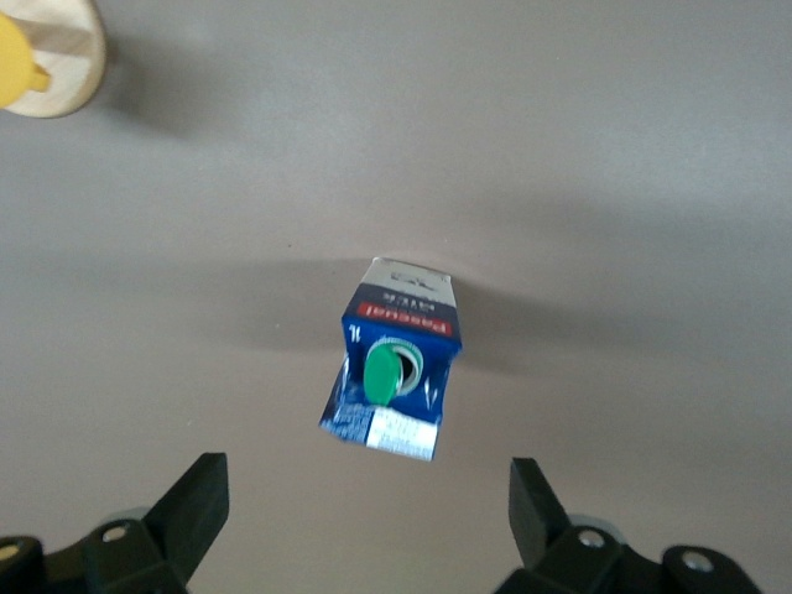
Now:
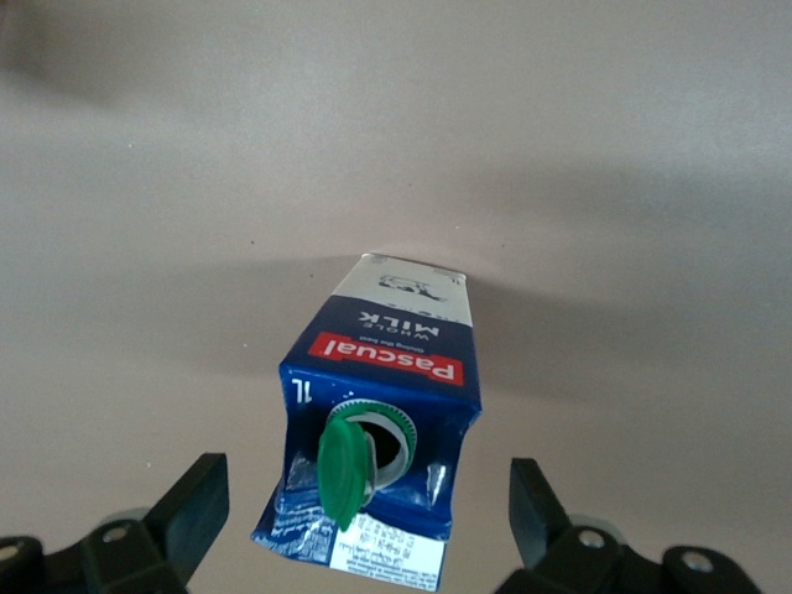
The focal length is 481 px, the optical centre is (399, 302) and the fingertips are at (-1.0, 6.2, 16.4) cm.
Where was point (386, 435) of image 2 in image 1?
[406, 359]
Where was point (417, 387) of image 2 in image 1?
[424, 335]
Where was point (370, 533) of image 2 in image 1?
[392, 423]
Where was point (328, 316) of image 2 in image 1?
[362, 294]
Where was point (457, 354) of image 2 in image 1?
[447, 319]
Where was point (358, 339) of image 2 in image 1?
[385, 307]
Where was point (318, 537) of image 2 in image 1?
[360, 425]
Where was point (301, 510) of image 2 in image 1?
[351, 405]
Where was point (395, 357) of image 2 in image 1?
[409, 318]
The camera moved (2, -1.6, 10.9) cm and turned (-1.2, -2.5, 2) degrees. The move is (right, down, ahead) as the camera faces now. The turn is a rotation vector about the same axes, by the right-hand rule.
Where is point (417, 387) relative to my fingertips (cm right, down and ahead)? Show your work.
Match in image 1: (424, 335)
Lens distortion: small
Corrected for the turn = (424, 335) rotated by (1.2, 2.5, -2) degrees = (446, 324)
Parallax in y = 324 - 387 = -63 px
Pixels from centre = 324 - 302 = 22 px
Depth = (focal length × move down - pixels from centre × move ahead) / parallax = (481 × (-1.6) - 22 × 10.9) / (-63) = (-769.6 - 239.8) / (-63) = -1009.4 / (-63) = 16.0 cm
Right of the camera = (x - centre x) × depth / focal length = (417 - 399) × 16.0 / 481 = 0.6 cm
Down from the camera = (y - centre y) × depth / focal length = (387 - 302) × 16.0 / 481 = 2.8 cm
Offset = (right, down, depth) - fingertips = (0.6, 2.8, 16.0) - (-1.0, 6.2, 16.4) = (1.6, -3.4, -0.4) cm
Is that point where the fingertips would close? no
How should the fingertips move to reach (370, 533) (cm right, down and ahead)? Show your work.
Match in image 1: (392, 423)
Lens distortion: small
Corrected for the turn = (392, 423) rotated by (1.2, 2.5, -2) degrees = (417, 412)
Parallax in y = 412 - 533 = -121 px
Pixels from centre = 412 - 302 = 110 px
Depth = (focal length × move down - pixels from centre × move ahead) / parallax = (481 × (-1.6) - 110 × 10.9) / (-121) = (-769.6 - 1199) / (-121) = -1968.6 / (-121) = 16.3 cm
Right of the camera = (x - centre x) × depth / focal length = (370 - 399) × 16.3 / 481 = -1.0 cm
Down from the camera = (y - centre y) × depth / focal length = (533 - 302) × 16.3 / 481 = 7.8 cm
Offset = (right, down, depth) - fingertips = (-1.0, 7.8, 16.3) - (-1.0, 6.2, 16.4) = (0.0, 1.6, -0.1) cm
Is that point where the fingertips would close? maybe
